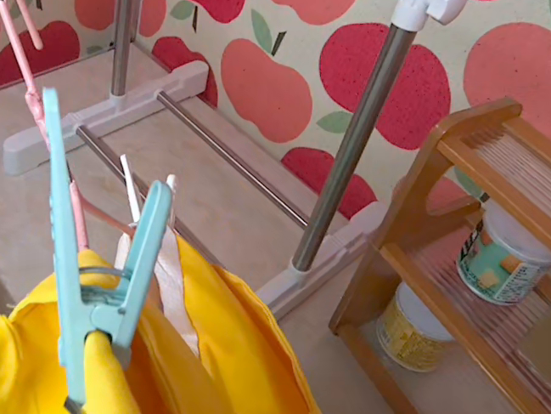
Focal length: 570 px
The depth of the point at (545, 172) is 55.1 centimeters.
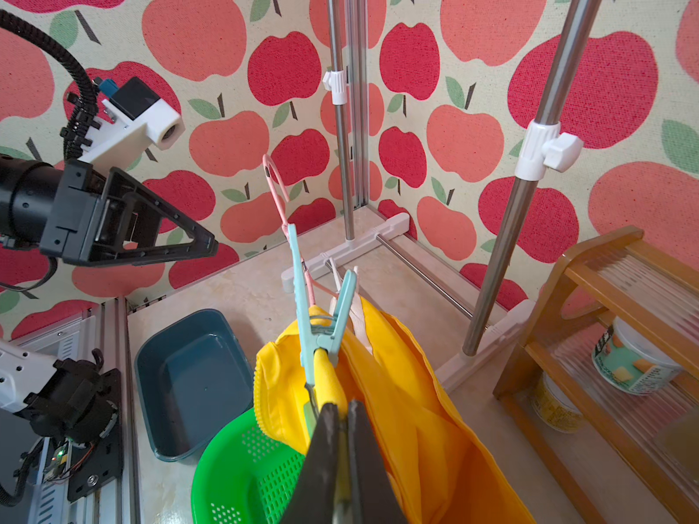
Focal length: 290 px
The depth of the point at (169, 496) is 44.0 centimeters.
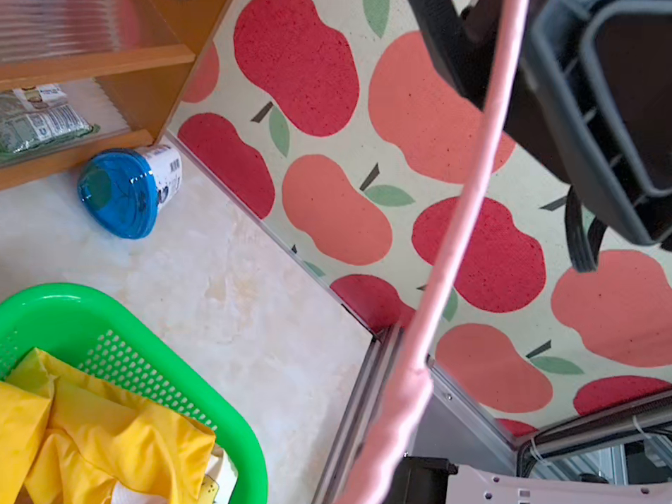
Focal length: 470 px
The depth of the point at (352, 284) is 76.9 centimeters.
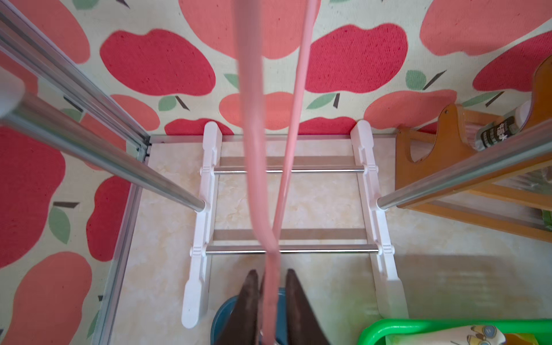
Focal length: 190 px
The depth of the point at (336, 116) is 45.9 centimeters.
